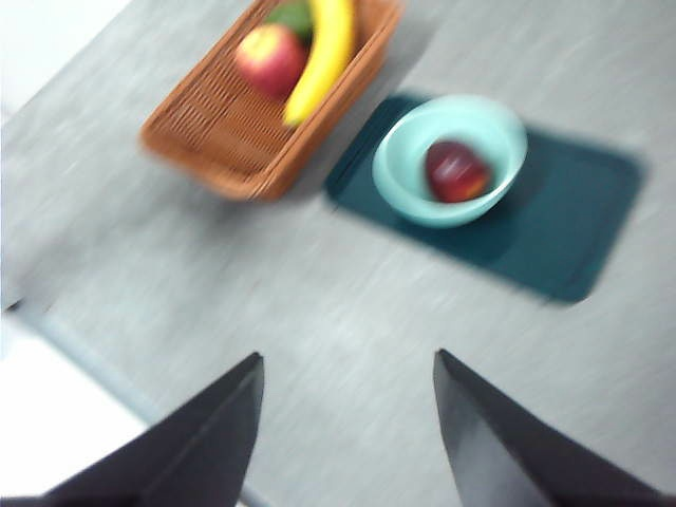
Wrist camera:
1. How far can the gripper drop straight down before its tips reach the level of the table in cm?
Approx. 27.0 centimetres
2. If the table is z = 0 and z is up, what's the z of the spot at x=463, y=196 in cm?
Approx. 3.4 centimetres
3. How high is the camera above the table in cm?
Approx. 38.9 centimetres
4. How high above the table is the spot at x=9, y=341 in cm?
Approx. 0.0 centimetres
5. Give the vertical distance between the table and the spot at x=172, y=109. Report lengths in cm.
Approx. 5.1 centimetres
